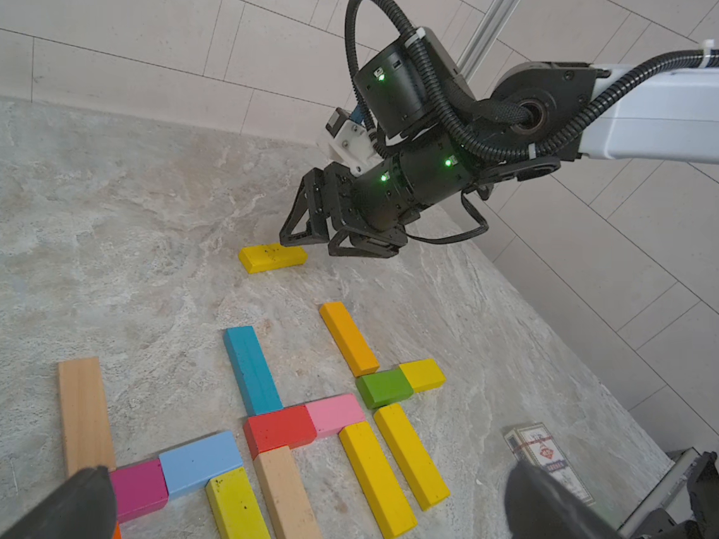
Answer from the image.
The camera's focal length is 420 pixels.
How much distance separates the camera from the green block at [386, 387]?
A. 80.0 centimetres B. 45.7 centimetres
B
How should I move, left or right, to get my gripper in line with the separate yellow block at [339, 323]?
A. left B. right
B
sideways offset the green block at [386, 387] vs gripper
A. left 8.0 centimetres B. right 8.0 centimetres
B
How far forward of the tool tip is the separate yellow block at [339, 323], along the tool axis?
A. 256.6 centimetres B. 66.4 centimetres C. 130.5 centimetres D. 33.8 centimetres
D
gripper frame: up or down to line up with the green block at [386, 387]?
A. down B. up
A
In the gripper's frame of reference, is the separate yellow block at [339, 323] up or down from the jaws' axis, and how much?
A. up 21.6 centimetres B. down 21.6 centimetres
B
